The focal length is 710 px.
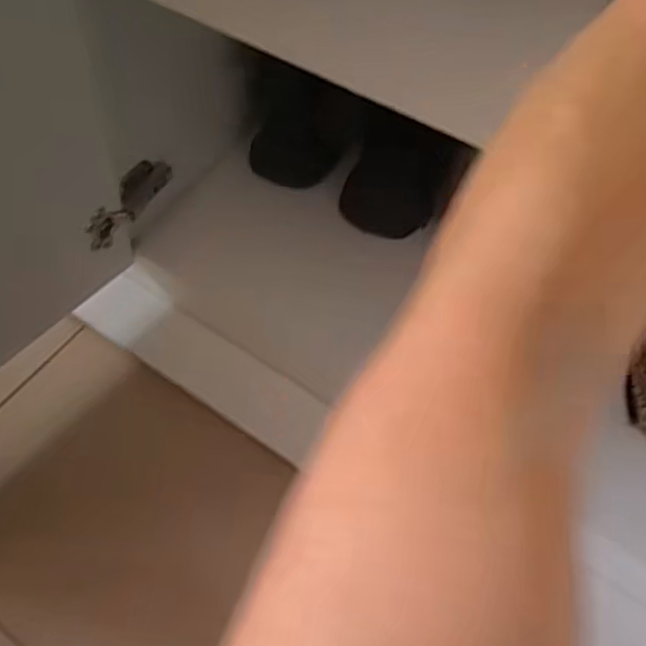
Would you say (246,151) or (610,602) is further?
(246,151)

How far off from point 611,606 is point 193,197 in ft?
1.984

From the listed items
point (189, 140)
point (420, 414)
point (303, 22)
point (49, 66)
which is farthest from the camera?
point (189, 140)

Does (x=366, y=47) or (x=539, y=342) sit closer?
(x=539, y=342)

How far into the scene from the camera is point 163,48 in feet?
2.437

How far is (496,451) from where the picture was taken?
0.536 feet

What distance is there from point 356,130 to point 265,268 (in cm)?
20.7

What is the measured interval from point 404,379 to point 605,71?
10.9 cm

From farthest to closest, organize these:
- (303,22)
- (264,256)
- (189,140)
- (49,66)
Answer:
(264,256)
(189,140)
(49,66)
(303,22)

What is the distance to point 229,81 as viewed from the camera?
812mm

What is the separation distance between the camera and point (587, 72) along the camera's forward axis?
8.10 inches

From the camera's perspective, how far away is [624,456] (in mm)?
736

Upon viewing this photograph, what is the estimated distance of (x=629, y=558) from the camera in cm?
72.7

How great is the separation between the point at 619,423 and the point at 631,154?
61.3 centimetres

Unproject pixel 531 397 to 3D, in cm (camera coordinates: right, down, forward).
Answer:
(4.8, 1.7, 17.0)

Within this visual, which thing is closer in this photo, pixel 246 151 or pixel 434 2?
pixel 434 2

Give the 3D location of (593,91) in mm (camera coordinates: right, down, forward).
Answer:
(77, -66, 198)

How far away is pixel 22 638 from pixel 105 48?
0.650 metres

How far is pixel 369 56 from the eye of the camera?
58.9cm

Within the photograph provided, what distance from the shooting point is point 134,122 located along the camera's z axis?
2.444ft

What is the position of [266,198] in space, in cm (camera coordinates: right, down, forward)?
(-7.1, -15.9, 88.2)

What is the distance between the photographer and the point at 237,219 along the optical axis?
2.859ft

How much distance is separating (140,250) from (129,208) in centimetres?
6.6
